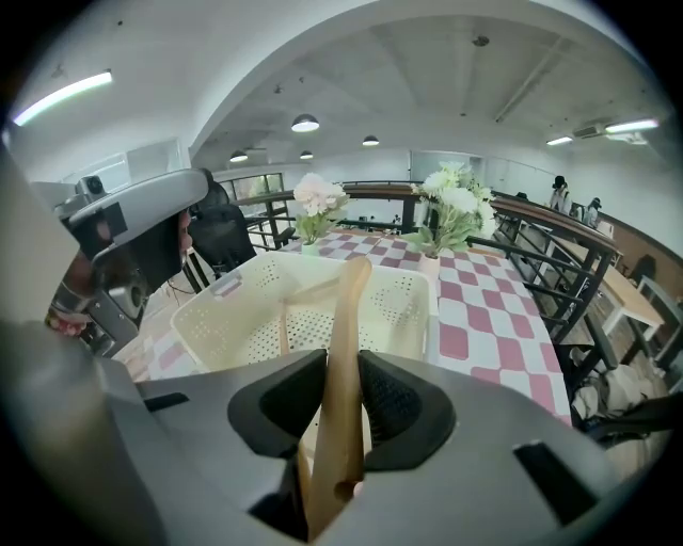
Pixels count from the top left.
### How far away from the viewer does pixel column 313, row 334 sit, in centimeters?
31.5 centimeters

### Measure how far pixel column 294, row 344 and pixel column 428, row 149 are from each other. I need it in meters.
5.754 meters

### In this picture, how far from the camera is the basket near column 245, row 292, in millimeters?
316 millimeters

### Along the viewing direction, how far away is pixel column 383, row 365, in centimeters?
8.2 centimeters

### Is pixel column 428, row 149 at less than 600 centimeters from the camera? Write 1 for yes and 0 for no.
1

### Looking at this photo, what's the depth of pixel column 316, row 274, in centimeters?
32.3 centimeters

